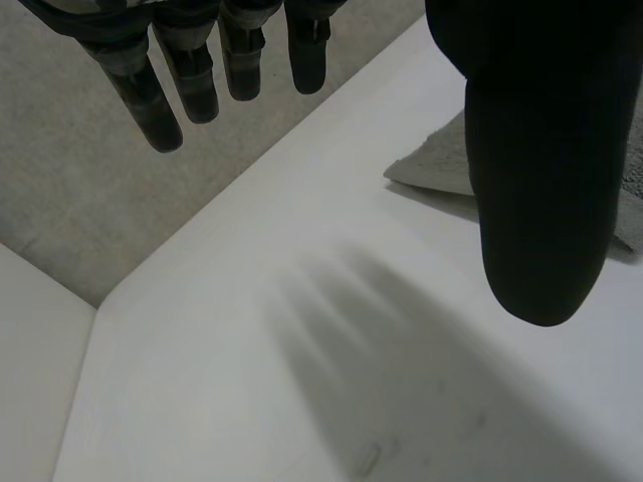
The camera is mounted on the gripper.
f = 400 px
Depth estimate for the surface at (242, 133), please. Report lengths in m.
I'd say 0.667 m.

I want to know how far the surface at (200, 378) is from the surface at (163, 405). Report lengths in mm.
Just about 41 mm.

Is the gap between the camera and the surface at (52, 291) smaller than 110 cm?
Yep

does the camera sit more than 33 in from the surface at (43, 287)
Nope

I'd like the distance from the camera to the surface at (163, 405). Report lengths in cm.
About 33.4 cm from the camera.

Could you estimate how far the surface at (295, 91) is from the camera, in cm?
Roughly 67.9 cm.

